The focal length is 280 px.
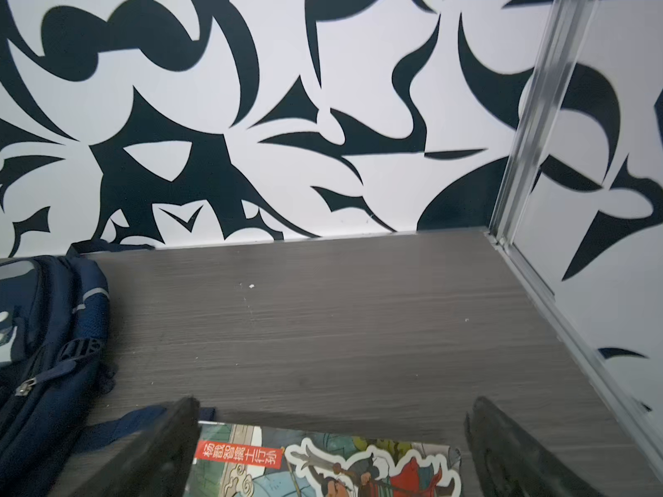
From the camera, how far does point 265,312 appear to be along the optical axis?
1.295 feet

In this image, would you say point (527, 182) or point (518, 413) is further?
point (527, 182)

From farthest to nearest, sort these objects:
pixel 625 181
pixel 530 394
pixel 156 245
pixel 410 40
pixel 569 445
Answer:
pixel 156 245
pixel 410 40
pixel 625 181
pixel 530 394
pixel 569 445

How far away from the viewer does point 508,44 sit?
1.233 feet

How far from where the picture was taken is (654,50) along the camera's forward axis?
0.924ft

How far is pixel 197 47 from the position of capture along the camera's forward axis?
39.5 cm

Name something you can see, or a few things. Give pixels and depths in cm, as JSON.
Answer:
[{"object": "illustrated picture book", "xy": [325, 465], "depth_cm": 22.8}]

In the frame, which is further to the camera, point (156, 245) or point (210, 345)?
point (156, 245)

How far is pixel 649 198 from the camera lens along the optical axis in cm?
28.8

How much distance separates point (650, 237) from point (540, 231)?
0.499 feet

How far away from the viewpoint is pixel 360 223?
53.2 cm

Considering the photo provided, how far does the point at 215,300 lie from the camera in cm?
42.1

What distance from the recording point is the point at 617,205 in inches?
12.68

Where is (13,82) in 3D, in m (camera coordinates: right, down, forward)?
(-0.474, -0.234, 0.426)

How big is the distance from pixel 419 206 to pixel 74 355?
20.41 inches

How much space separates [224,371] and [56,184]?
0.477 meters

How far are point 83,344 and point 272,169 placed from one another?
333mm

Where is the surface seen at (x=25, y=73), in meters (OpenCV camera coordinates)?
(-0.448, -0.242, 0.419)
